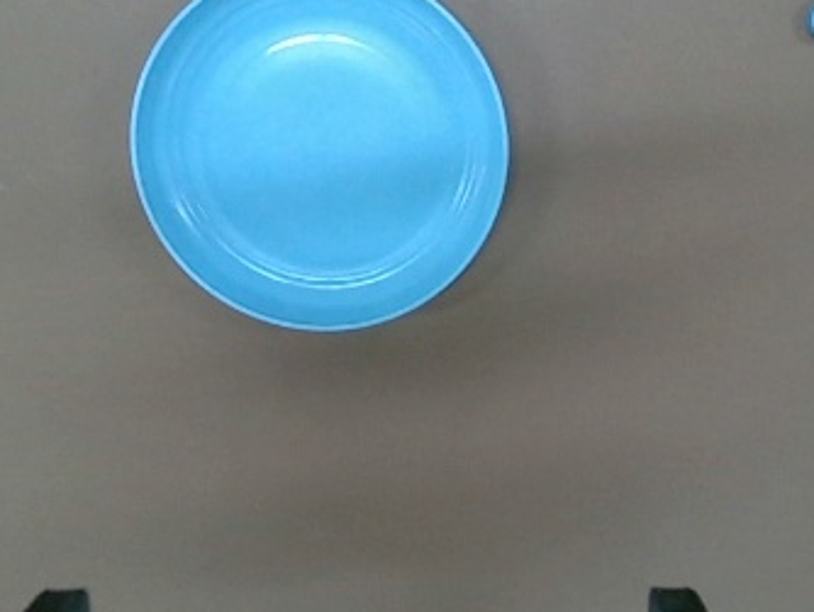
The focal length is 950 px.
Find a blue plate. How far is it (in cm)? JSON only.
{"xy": [322, 145], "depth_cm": 51.4}
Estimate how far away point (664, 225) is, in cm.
53.1
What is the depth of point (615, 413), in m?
0.56
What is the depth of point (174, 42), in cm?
48.3
